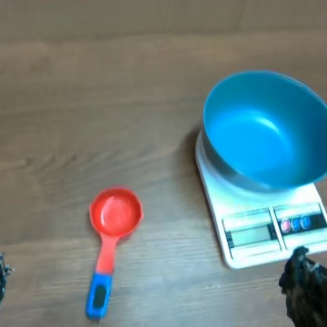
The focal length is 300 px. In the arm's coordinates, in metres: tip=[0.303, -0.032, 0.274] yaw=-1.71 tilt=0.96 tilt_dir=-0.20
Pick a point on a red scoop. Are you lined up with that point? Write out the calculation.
Red scoop: pixel (115, 213)
Spot straight below the gripper: (127, 309)
Offset right in the image ≈ -0.019 m
Offset up in the image ≈ 0.113 m
Image right, in the arm's axes = (cos(yaw), sin(yaw)) = (cos(-1.71), sin(-1.71)) = (-0.139, -0.990)
Image up, in the arm's axes = (-sin(yaw), cos(yaw)) = (0.990, -0.139)
Move = offset right × image right + offset up × image up = -0.019 × (-0.139, -0.990) + 0.113 × (0.990, -0.139) = (0.115, 0.003) m
New position = tip + move = (0.303, -0.032) + (0.115, 0.003) = (0.418, -0.029) m
Distance to move = √(0.115² + 0.003²) = 0.115 m
Lined up (within 0.02 m)? 0.115 ≥ 0.02, so no
